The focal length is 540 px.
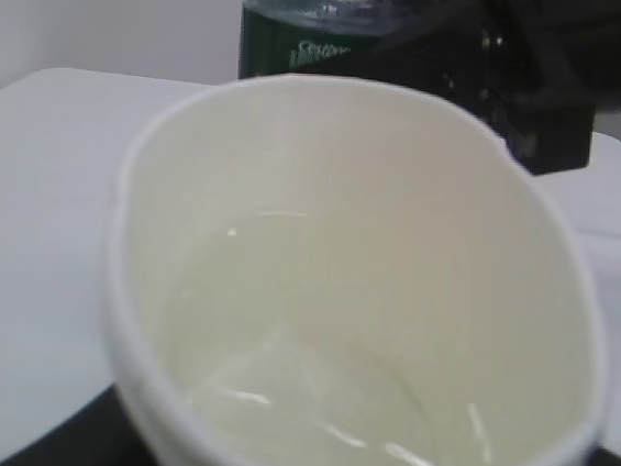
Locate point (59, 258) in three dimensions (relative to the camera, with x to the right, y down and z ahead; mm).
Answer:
(-144, 15, 309)

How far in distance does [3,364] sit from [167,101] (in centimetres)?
31.4

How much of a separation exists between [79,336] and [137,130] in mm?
234

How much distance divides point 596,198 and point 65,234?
0.356 metres

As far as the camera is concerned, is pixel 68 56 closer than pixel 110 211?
No

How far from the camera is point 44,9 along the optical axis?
0.511 metres

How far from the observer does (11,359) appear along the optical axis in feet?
0.819

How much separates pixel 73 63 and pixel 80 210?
0.307 meters

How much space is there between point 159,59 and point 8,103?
18.1cm

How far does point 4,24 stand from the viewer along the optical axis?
0.474m

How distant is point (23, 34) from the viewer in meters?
0.502

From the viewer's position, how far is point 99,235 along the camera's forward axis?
0.331 meters

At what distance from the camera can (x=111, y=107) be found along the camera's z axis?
0.487 m

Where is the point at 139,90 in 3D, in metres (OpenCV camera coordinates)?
(-0.166, -0.138, 0.522)

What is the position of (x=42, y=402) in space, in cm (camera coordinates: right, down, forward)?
(-11.4, 7.2, 23.1)

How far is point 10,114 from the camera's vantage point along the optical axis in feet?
1.503

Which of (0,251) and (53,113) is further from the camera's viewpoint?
(53,113)

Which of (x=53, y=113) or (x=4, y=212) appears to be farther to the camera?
(x=53, y=113)

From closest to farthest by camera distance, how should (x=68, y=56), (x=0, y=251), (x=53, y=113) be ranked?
(x=0, y=251) → (x=53, y=113) → (x=68, y=56)

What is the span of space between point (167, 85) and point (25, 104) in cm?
13.0

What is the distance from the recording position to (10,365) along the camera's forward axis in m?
0.247

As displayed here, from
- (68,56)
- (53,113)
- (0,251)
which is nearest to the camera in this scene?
(0,251)

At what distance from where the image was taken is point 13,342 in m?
0.258
